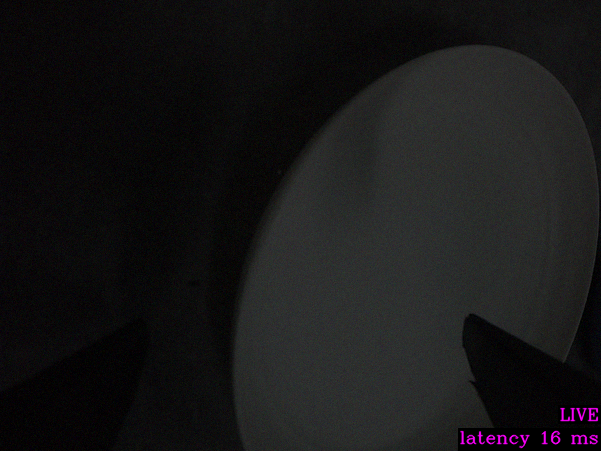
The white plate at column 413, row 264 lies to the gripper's right.
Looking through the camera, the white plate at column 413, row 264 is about 188 mm away.
